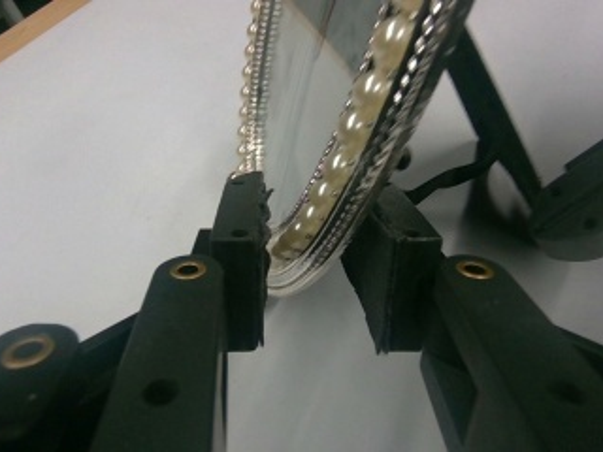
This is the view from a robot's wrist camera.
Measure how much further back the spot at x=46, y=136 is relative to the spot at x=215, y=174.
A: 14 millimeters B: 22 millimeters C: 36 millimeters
C
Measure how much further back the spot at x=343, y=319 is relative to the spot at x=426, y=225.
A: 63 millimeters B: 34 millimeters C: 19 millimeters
A
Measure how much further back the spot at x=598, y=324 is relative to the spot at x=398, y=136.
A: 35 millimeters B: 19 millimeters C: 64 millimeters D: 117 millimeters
C
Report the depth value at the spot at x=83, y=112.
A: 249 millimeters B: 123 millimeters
A
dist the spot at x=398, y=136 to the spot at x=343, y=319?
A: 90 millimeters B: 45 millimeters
A
